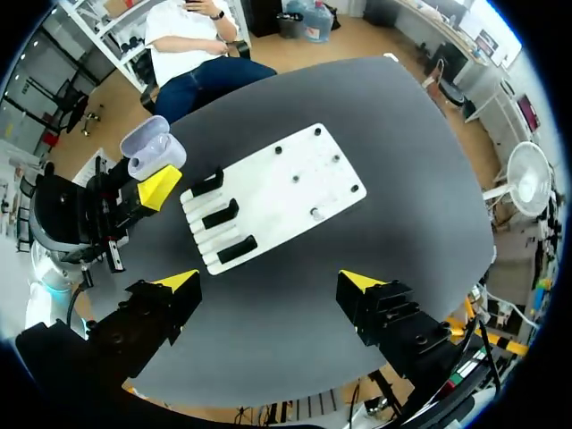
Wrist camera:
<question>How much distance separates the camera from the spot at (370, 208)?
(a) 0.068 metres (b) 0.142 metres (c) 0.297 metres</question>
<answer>c</answer>
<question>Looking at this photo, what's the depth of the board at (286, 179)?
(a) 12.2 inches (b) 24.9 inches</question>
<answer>a</answer>
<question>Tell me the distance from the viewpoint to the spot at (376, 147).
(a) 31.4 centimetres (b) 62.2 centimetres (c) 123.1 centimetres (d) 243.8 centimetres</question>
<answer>a</answer>
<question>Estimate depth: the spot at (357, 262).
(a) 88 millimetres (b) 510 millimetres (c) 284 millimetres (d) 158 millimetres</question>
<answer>c</answer>
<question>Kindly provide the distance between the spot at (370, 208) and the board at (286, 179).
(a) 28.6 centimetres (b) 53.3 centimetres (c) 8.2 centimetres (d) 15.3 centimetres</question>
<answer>d</answer>
